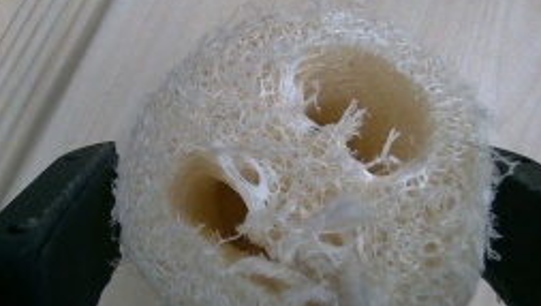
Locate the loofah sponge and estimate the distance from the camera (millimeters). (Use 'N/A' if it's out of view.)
(306,195), 72 millimeters
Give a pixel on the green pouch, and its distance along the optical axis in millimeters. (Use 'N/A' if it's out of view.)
N/A
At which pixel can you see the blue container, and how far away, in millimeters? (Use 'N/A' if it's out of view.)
N/A
